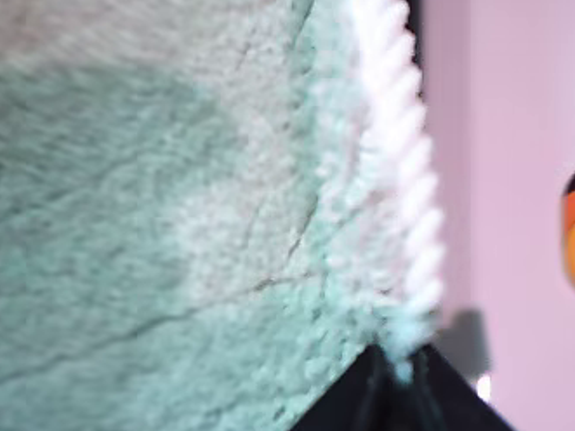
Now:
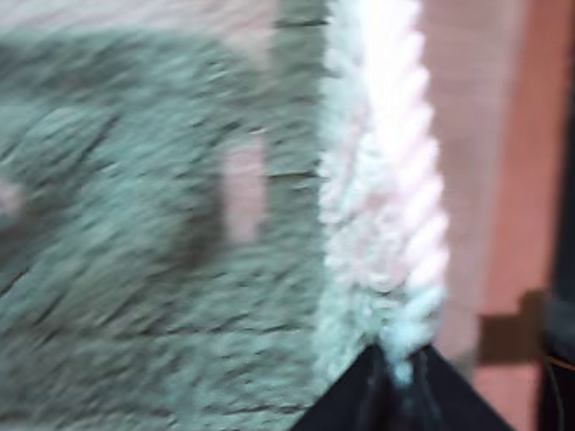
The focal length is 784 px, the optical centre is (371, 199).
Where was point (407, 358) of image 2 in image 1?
on the gripper
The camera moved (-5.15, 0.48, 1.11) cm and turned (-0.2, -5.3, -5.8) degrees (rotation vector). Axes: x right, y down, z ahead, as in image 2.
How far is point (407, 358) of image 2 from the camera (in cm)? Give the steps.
In image 1: it moves with the camera, so can't triangulate
Depth ≈ 12.5 cm
